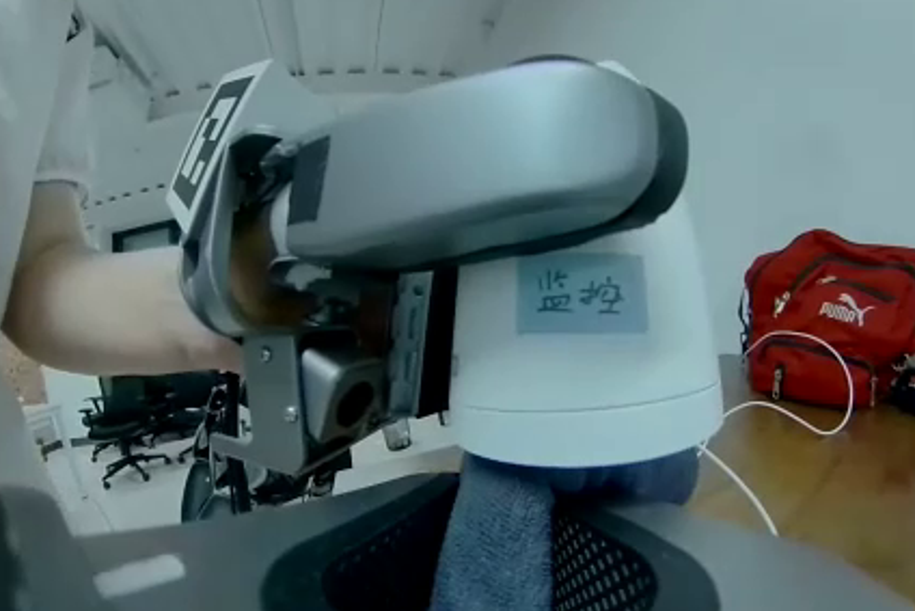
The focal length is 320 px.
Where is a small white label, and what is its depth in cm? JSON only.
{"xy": [585, 292], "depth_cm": 6.6}
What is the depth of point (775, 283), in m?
0.52
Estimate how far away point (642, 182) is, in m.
0.04
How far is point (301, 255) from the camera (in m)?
0.07
